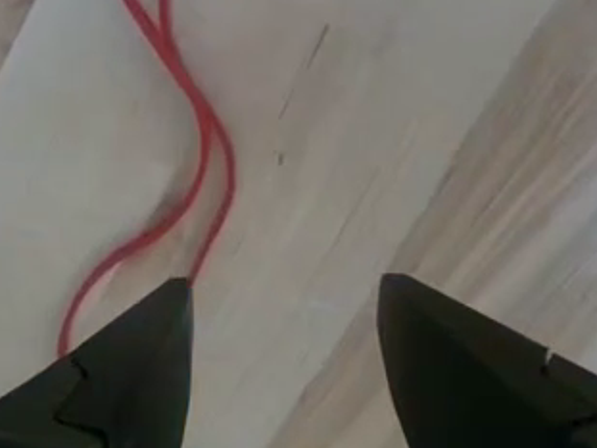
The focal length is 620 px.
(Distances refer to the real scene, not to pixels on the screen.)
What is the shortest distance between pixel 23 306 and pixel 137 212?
38mm

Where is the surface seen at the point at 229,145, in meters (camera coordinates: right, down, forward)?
(-0.016, -0.017, 0.136)

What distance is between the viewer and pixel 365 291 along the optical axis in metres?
0.155

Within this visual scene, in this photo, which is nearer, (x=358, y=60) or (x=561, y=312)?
(x=358, y=60)

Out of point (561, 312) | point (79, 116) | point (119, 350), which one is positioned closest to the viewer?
point (119, 350)

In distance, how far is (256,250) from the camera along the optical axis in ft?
0.485

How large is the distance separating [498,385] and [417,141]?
3.09 inches

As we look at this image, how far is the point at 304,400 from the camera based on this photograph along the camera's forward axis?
0.549 feet

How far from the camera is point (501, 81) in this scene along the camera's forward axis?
0.138 metres

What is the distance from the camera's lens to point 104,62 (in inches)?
4.96

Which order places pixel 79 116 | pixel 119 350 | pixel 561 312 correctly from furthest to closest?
pixel 561 312 → pixel 79 116 → pixel 119 350

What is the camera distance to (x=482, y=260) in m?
0.155

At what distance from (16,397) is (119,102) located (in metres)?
0.081

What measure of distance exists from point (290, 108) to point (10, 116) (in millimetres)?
61

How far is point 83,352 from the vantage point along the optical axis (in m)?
0.073

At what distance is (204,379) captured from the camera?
161mm

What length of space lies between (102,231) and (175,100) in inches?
1.40

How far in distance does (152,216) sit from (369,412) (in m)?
0.079

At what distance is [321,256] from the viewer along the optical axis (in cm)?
15.0

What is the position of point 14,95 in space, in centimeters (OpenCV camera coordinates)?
(-6.1, -2.8, 12.6)

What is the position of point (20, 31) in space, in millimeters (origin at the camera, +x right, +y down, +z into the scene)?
(-58, -40, 121)

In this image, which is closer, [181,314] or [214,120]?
[181,314]

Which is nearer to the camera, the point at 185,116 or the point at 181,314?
the point at 181,314
